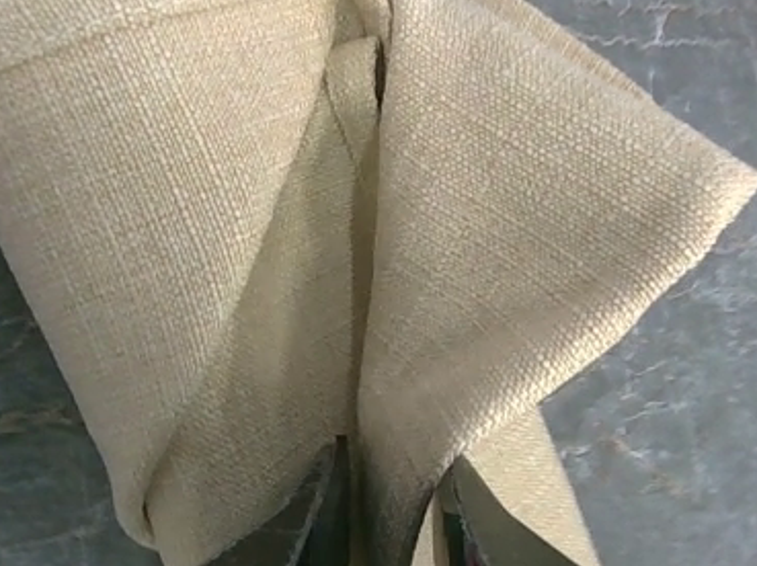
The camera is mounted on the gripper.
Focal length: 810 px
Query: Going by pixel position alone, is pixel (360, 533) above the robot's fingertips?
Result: No.
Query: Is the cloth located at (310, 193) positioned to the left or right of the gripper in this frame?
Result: Going by the photo, left.
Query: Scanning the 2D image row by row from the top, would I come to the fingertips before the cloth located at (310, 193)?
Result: No.
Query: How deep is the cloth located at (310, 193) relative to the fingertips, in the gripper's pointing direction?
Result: 3.0 centimeters along the approach axis.
